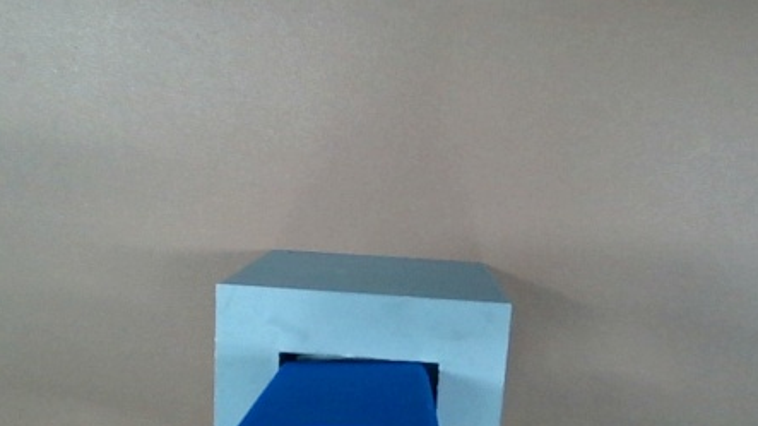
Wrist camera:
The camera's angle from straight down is 5 degrees.
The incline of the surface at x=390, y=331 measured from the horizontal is 1 degree.
